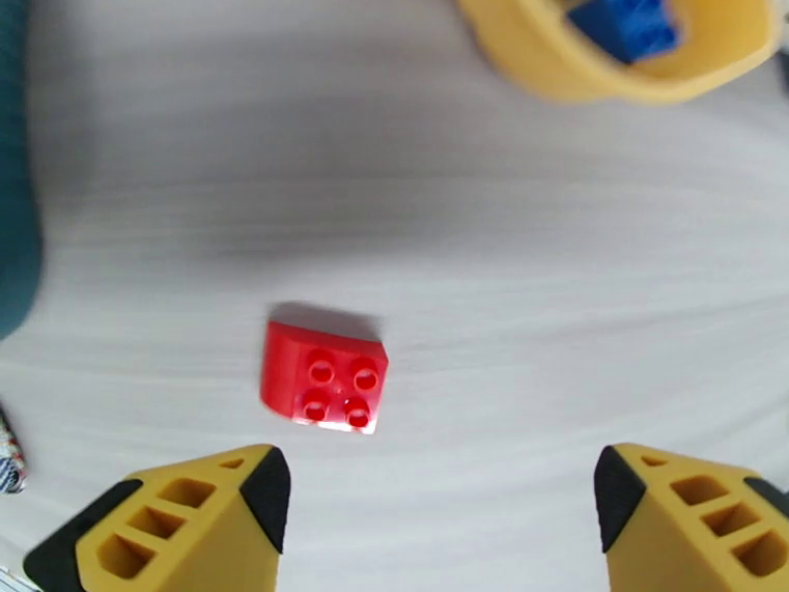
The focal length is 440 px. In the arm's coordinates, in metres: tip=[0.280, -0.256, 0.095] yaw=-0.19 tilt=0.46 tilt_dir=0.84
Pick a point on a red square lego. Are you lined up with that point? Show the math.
Red square lego: at (320, 378)
Spot straight below the gripper: (387, 383)
Offset right in the picture ≈ -0.025 m
Offset up in the picture ≈ 0.003 m
Picture right, in the arm's axes = (cos(yaw), sin(yaw)) = (cos(-0.19), sin(-0.19)) = (0.982, -0.189)
Picture up, in the arm's axes = (-sin(yaw), cos(yaw)) = (0.189, 0.982)
Move = offset right × picture right + offset up × picture up = -0.025 × (0.982, -0.189) + 0.003 × (0.189, 0.982) = (-0.024, 0.008) m
New position = tip + move = (0.280, -0.256) + (-0.024, 0.008) = (0.256, -0.248) m
Distance to move = √((-0.024)² + 0.008²) = 0.025 m
Lined up (within 0.02 m)? 0.025 ≥ 0.02, so no
